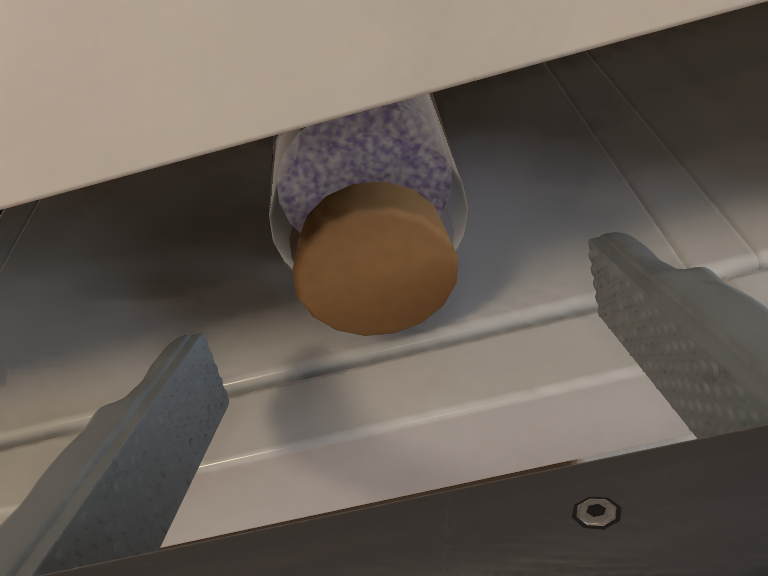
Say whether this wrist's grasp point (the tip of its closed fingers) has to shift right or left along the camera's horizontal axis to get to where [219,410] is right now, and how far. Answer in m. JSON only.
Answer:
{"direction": "left", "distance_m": 0.051}

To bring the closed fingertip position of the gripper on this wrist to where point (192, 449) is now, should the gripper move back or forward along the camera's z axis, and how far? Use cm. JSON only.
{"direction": "back", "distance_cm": 2.4}

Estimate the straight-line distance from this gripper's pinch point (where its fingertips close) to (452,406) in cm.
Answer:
3.5

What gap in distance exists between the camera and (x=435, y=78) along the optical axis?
0.378 feet

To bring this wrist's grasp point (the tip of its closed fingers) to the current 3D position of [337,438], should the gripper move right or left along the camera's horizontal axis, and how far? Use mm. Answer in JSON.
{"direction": "left", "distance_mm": 19}

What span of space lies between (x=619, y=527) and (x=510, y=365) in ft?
0.48

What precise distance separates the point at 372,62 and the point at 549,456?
156 millimetres

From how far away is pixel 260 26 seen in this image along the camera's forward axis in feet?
0.35

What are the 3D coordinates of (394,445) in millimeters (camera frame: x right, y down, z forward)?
(3, 51, 208)

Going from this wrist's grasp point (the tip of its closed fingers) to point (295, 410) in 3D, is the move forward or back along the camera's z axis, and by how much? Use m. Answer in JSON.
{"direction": "forward", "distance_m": 0.030}

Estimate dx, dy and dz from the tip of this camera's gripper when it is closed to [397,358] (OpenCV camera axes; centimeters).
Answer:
(0.0, 1.4, 3.6)

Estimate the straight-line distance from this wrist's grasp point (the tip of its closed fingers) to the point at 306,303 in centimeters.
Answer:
3.4

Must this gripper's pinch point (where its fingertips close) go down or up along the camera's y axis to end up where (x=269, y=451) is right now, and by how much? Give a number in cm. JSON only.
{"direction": "down", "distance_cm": 4.2}

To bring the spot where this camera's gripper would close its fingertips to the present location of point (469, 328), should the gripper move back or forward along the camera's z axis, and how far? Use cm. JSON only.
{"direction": "forward", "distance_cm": 3.7}

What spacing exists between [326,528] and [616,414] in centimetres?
15.8

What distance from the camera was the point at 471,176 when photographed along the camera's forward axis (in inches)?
11.24

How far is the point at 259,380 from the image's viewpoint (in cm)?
22.9

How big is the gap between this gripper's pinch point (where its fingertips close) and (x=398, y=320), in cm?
2.6

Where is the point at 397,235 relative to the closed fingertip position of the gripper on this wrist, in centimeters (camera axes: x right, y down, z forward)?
(-0.1, -2.6, 0.3)

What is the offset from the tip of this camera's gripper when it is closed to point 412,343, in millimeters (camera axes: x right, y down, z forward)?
(5, 9, 39)
